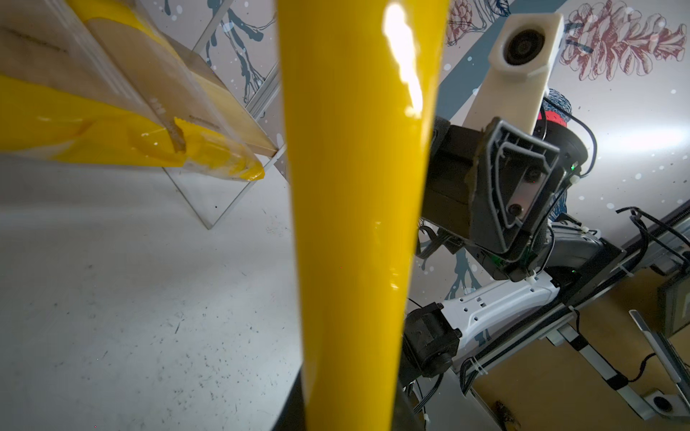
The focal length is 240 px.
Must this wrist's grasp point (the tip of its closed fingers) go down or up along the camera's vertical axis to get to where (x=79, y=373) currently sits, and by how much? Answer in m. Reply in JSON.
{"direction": "down", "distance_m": 0.062}

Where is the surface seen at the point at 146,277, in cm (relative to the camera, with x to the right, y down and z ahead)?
(-21.2, 6.8, 26.0)

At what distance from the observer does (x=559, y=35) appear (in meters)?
0.154

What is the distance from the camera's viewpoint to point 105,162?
11.7 centimetres

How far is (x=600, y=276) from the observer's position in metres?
0.383

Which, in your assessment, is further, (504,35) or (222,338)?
(222,338)

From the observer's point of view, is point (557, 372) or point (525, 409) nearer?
point (557, 372)

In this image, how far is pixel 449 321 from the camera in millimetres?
401

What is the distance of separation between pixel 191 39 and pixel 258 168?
0.581m

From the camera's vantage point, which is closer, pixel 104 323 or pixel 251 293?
pixel 104 323

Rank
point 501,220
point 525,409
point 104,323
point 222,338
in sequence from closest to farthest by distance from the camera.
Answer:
point 501,220 < point 104,323 < point 222,338 < point 525,409

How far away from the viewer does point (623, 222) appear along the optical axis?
581 mm

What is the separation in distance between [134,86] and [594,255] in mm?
573

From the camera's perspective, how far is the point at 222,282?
0.328 meters

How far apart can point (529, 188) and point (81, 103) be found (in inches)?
8.95

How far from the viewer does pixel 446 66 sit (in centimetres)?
66.1

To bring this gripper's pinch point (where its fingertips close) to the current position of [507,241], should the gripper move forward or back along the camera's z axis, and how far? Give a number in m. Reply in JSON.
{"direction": "forward", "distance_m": 0.051}

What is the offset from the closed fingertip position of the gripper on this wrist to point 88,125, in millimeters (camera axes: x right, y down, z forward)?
(-106, -84, 7)

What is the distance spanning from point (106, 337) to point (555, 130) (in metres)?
0.420

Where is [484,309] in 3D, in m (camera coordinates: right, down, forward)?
(0.235, 0.155, 0.406)

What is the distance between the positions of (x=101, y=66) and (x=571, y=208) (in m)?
0.850

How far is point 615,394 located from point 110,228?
42.24 inches

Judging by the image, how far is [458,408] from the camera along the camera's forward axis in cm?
56.8

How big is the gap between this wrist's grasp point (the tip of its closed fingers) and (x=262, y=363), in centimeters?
25.2

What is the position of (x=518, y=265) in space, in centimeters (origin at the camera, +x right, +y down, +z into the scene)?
(18.3, 5.5, 25.5)

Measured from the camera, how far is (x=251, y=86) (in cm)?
79.1

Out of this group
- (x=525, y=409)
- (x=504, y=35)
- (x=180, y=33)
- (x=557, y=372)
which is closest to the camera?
(x=504, y=35)
